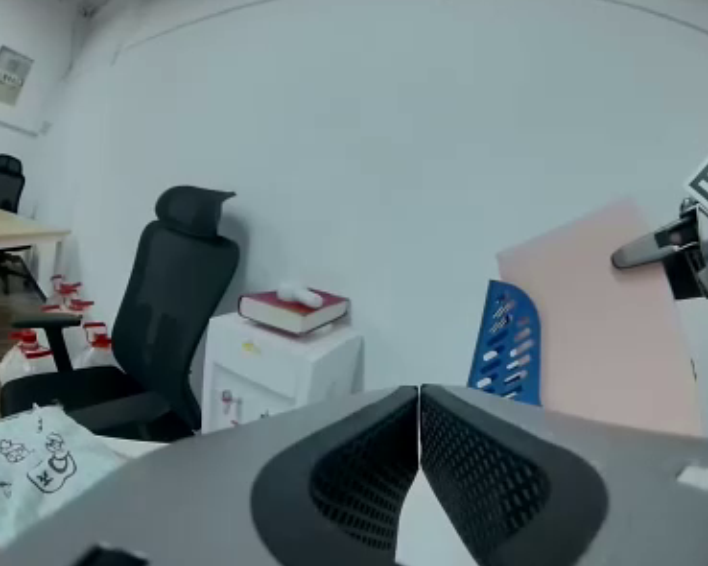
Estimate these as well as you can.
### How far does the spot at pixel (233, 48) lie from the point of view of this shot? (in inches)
45 in from the camera.

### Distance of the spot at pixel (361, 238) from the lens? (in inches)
Approximately 35 in.

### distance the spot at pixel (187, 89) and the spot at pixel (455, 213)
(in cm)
Just about 151 cm.

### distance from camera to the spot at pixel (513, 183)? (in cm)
Estimated at 70 cm.

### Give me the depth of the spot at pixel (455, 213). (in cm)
It's roughly 77 cm from the lens.

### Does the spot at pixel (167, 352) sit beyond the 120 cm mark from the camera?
nope

